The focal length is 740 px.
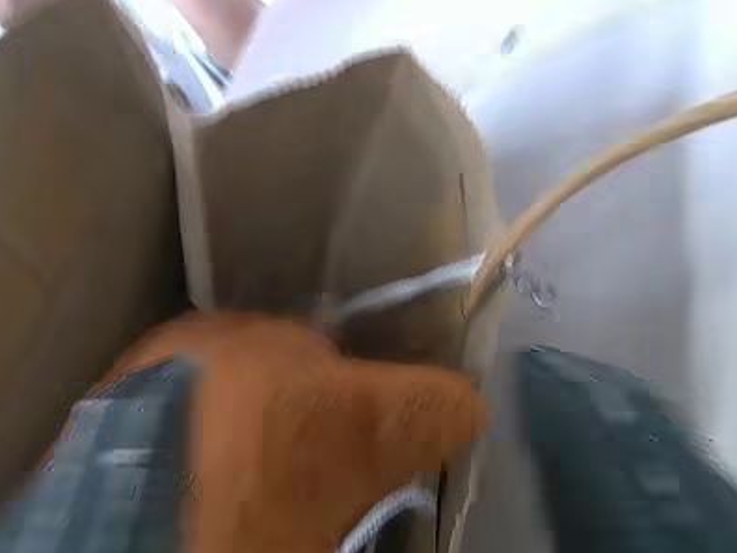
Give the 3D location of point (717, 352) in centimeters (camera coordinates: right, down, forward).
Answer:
(6.4, 1.4, 14.3)

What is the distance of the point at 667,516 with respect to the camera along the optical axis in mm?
67

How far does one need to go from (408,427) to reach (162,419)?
0.06 meters

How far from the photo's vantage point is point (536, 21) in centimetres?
26.3

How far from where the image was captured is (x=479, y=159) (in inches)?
5.71

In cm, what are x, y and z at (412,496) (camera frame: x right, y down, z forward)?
(0.7, 3.6, 12.2)

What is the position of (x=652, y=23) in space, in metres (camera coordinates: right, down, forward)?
(0.078, -0.070, 0.214)

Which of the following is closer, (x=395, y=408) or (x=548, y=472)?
(x=548, y=472)

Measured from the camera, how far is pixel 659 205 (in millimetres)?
171

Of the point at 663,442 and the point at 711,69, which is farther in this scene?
the point at 711,69

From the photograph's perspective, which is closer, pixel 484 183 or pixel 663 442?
pixel 663 442

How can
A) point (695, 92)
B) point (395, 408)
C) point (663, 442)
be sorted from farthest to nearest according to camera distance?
point (695, 92) → point (395, 408) → point (663, 442)

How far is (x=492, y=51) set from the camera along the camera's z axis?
11.00 inches

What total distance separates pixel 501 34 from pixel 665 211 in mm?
137

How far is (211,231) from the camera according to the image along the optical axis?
20.9 cm

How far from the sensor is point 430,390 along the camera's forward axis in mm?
124

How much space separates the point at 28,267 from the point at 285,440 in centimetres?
9.2

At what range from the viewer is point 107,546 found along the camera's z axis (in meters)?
0.06

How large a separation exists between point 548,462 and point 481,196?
0.07m

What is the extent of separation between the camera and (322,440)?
11.8cm

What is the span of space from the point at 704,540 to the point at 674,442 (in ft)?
0.04

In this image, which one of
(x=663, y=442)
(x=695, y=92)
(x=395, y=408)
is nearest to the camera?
(x=663, y=442)

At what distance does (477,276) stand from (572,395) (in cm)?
4.6
